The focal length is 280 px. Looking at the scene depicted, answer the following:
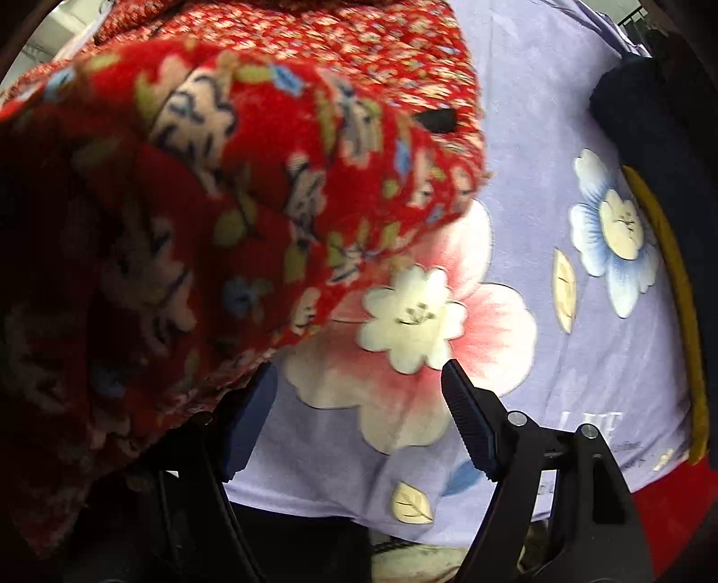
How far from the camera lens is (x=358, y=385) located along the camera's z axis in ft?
0.507

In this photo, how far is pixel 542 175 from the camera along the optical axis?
0.487 ft

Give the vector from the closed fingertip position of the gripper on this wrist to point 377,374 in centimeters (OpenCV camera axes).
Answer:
(1.0, 1.0, 2.6)

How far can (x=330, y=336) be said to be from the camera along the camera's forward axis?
155mm

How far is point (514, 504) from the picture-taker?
0.137 ft

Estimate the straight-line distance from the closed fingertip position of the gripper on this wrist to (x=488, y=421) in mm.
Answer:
69

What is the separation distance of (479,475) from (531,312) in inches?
4.89

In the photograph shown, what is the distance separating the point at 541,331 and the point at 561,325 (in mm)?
19

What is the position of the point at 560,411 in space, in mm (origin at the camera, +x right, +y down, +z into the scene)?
(153, 89, 153)

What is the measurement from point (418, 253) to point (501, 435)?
0.107 metres

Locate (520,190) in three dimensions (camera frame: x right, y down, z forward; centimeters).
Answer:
(10.6, -6.7, 14.9)

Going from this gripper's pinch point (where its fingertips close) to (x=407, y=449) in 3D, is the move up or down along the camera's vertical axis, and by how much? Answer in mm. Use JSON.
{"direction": "down", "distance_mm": 65}

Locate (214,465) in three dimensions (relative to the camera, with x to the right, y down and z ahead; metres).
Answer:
(-0.040, 0.048, 0.059)

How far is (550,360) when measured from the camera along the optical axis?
15.3 centimetres

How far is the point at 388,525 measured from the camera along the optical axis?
15.6cm

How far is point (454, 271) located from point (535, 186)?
8.7 cm

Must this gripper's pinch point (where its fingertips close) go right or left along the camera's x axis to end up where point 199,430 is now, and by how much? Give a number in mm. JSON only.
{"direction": "left", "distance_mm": 49}

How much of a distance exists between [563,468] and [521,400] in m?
0.109

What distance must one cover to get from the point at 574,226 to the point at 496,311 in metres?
0.093

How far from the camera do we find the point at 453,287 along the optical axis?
15.3 cm

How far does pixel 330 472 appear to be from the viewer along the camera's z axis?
0.519ft

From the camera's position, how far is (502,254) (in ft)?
0.496
